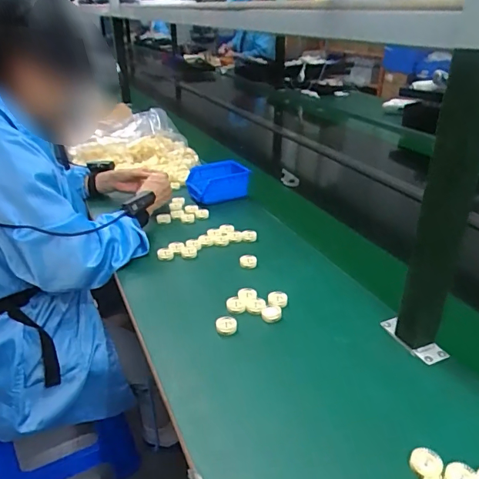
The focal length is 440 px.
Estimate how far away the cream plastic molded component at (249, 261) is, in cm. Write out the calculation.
Endpoints: (239, 261), (257, 261)
Real span ≈ 3.4 cm
Span in the image = 257 - 239 = 18 px
Depth = focal length · real span / span in the image = 440 · 3.4 / 18 = 83.1 cm
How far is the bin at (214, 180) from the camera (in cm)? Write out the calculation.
Endpoints: (185, 186), (250, 173)
Real span ≈ 16.2 cm
Span in the image = √((250 - 185)² + (186 - 173)²) = 66 px
Depth = focal length · real span / span in the image = 440 · 16.2 / 66 = 108.0 cm
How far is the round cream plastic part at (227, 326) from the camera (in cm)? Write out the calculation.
Endpoints: (215, 326), (237, 326)
Real span ≈ 3.4 cm
Span in the image = 237 - 215 = 22 px
Depth = focal length · real span / span in the image = 440 · 3.4 / 22 = 68.0 cm
